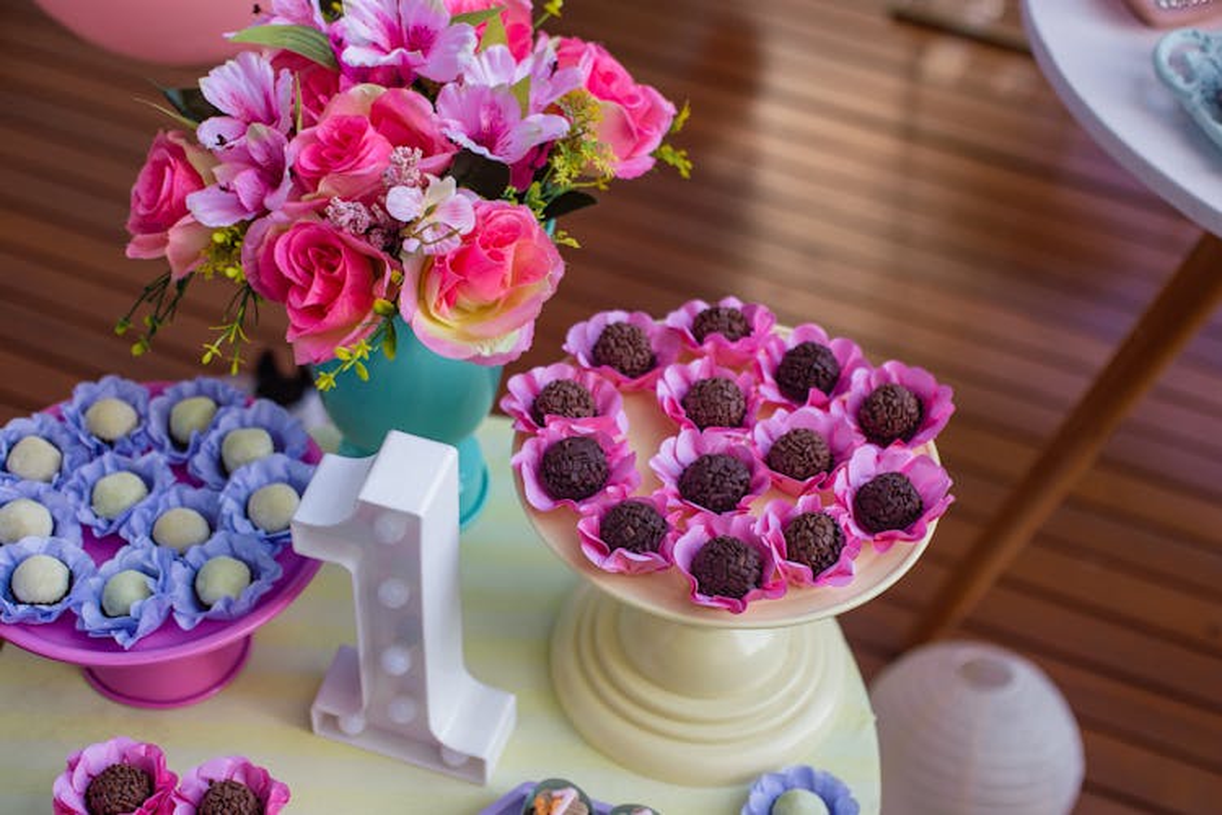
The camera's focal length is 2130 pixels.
[INFO] the chocolate truffle at (716,481) grip opening: 2.8 cm.
[INFO] depth to the white cake stand at (701,654): 88.5 cm.
[INFO] camera range to the purple cupcake liner at (562,372): 88.6 cm.
[INFO] est. length of the pink cupcake liner at (564,431): 4.9 cm.
[INFO] the pink cupcake liner at (564,431) distance to camera: 86.0 cm.
[INFO] 3D dist the blue cupcake liner at (246,418) to the pink cupcake liner at (564,431): 14.8 cm.
[INFO] camera depth of the turquoise vase: 91.0 cm.
[INFO] the purple cupcake liner at (562,372) length: 4.9 cm.
